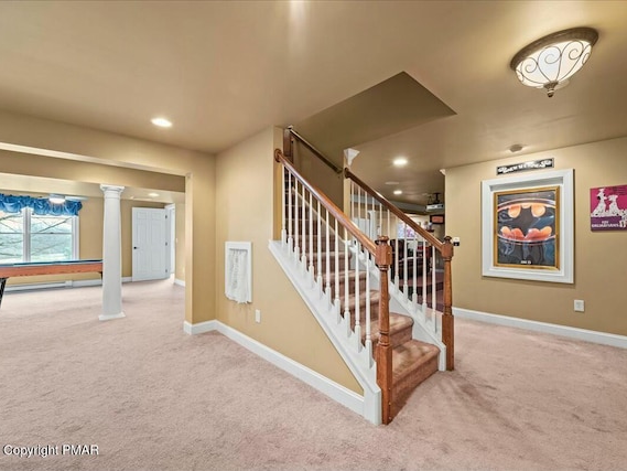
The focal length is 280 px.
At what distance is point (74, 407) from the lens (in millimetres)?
1992

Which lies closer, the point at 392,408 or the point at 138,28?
the point at 138,28

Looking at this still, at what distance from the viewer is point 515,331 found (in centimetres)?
374

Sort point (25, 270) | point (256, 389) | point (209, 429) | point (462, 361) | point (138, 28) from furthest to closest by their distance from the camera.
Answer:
1. point (25, 270)
2. point (462, 361)
3. point (256, 389)
4. point (209, 429)
5. point (138, 28)

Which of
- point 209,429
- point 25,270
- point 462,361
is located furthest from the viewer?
point 25,270

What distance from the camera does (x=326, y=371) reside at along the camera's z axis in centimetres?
221

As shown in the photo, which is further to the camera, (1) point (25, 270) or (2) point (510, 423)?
(1) point (25, 270)

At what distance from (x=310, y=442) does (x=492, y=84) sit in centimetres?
273

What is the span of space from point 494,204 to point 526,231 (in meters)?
0.55

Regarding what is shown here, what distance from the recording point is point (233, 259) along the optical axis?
130 inches

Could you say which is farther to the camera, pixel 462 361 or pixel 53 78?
pixel 462 361

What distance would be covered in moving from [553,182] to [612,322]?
176 centimetres

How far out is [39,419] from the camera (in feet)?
6.08

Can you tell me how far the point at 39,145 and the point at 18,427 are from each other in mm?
2324

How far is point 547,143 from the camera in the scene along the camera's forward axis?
3.47 m

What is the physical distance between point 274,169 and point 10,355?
3.33 m

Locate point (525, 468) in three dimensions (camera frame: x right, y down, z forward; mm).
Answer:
(1107, 1220, 1488)

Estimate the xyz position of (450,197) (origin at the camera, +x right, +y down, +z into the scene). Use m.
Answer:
(2.23, -0.61, 4.62)

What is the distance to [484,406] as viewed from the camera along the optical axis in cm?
204

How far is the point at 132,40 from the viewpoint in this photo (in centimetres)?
159

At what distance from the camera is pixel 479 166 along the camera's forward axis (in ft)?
14.1

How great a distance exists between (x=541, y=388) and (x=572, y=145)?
2.96 m

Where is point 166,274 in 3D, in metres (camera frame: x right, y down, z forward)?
(-4.49, 1.18, 8.54)
